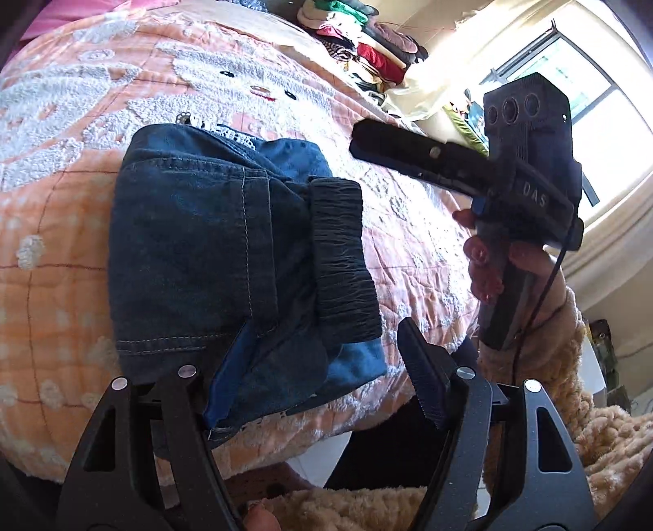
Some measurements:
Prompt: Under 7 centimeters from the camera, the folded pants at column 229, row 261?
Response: no

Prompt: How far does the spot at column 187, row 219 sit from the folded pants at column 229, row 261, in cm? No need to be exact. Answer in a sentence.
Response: The distance from the folded pants at column 229, row 261 to the spot at column 187, row 219 is 3 centimeters.

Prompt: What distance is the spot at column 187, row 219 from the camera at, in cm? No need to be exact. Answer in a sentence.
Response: Measured from the camera, the spot at column 187, row 219 is 11 centimeters away.

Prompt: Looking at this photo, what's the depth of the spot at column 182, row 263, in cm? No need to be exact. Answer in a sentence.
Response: In camera coordinates, the spot at column 182, row 263 has a depth of 10 centimeters.

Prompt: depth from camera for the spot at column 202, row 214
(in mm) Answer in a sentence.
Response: From the lens, the spot at column 202, row 214 is about 110 millimeters away.

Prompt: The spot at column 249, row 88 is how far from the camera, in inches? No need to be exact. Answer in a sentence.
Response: Measured from the camera, the spot at column 249, row 88 is 11 inches away.

